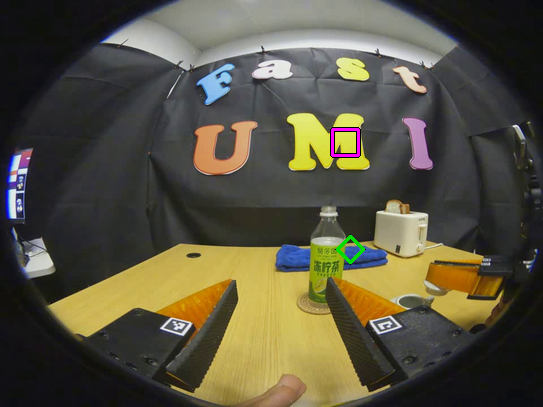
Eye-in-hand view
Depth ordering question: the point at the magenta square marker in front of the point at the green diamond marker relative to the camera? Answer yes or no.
No
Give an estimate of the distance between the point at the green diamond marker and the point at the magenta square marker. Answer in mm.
485 mm
